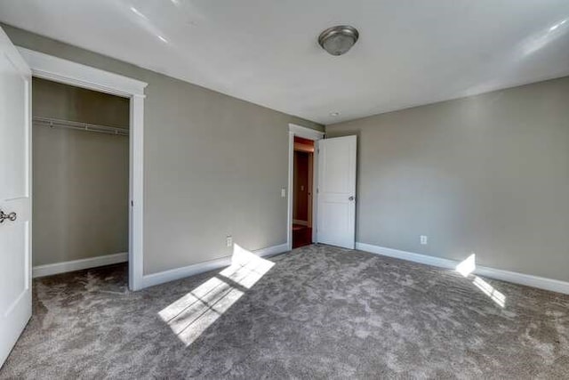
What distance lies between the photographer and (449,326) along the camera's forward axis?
6.77ft

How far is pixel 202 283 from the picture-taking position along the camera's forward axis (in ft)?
9.34

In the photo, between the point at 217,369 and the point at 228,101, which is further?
the point at 228,101

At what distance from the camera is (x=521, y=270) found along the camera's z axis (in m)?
2.97

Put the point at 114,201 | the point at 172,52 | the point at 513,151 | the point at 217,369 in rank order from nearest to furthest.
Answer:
1. the point at 217,369
2. the point at 172,52
3. the point at 513,151
4. the point at 114,201

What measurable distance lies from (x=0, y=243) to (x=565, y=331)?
13.4ft

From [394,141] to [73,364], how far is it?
14.3 feet

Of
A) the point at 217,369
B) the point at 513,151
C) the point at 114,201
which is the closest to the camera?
the point at 217,369

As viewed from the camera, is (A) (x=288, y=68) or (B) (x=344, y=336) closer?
(B) (x=344, y=336)

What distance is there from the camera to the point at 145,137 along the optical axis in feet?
8.77

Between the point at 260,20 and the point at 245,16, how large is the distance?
107 millimetres

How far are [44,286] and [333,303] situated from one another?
305 centimetres

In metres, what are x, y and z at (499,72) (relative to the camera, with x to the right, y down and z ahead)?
(2.25, -1.23, 2.64)

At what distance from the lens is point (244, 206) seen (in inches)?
145

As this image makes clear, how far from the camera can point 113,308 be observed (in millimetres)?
2258

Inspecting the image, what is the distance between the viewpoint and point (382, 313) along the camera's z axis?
2.25 meters

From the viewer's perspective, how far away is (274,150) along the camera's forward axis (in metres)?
4.07

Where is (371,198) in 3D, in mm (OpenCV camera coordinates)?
(1477, 151, 4297)

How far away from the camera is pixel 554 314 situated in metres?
2.27

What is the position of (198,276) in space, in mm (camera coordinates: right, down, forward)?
(-1042, 1048, 3064)

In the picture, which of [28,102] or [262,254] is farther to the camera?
[262,254]

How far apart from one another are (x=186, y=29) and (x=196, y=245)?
228 cm

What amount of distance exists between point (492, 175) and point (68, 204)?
537 cm
